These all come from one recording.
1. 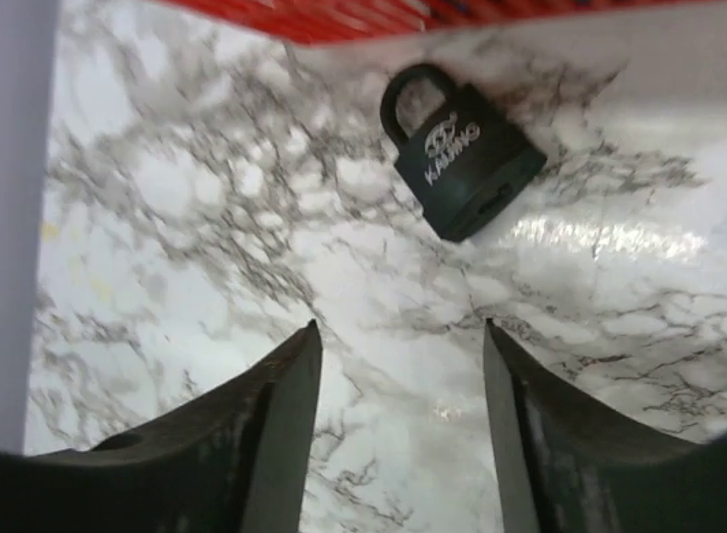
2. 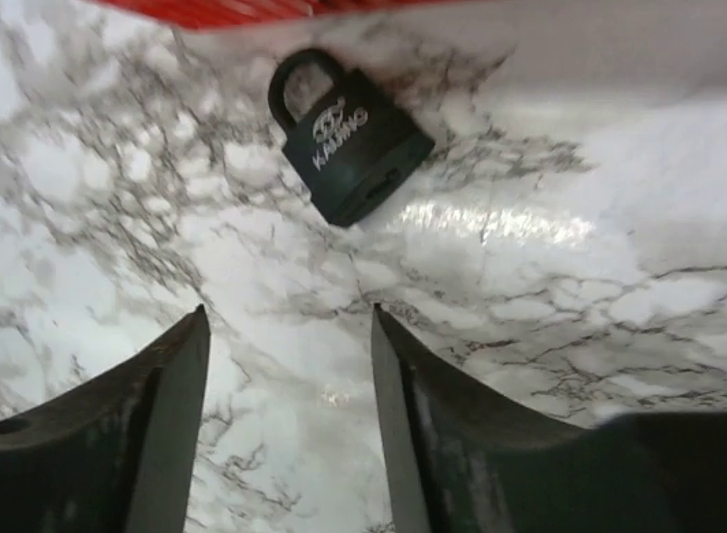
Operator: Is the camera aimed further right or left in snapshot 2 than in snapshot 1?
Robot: right
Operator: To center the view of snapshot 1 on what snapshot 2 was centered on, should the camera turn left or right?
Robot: right
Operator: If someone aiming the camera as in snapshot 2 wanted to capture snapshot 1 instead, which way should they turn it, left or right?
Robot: left
